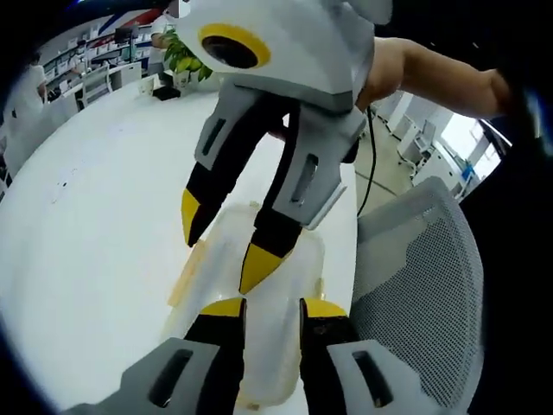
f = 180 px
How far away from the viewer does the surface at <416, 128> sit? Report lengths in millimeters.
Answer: 2248
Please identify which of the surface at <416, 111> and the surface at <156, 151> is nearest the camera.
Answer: surface at <156, 151>
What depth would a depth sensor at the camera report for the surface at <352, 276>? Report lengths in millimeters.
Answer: 240
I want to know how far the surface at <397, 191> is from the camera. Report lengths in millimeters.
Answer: 2014
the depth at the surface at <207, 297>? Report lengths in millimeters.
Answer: 179
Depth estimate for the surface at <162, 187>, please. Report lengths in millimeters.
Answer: 251
